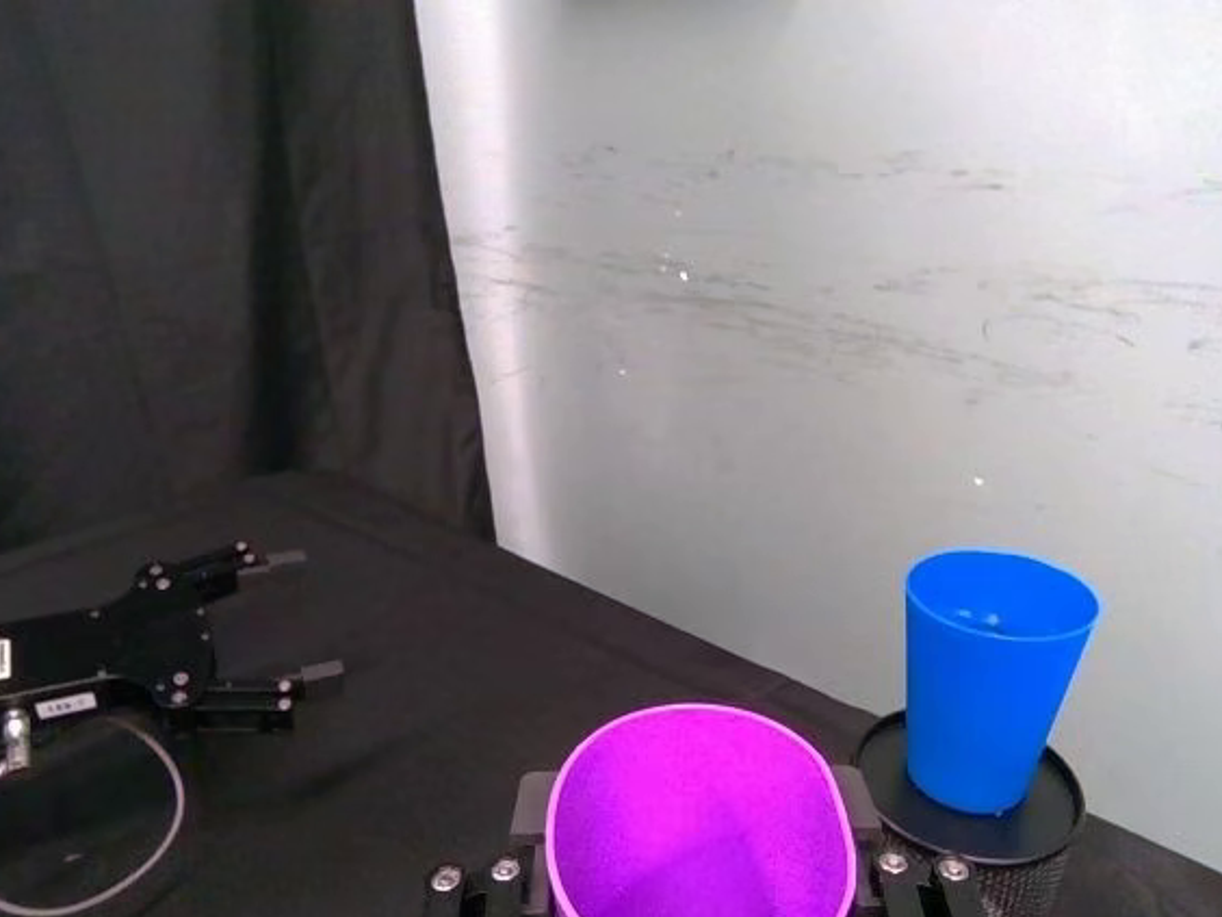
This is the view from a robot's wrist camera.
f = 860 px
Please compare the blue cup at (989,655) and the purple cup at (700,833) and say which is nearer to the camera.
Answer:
The purple cup
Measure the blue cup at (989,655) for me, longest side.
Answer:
Approx. 3.7 in
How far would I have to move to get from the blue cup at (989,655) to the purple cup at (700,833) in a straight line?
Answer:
Approx. 5.8 in
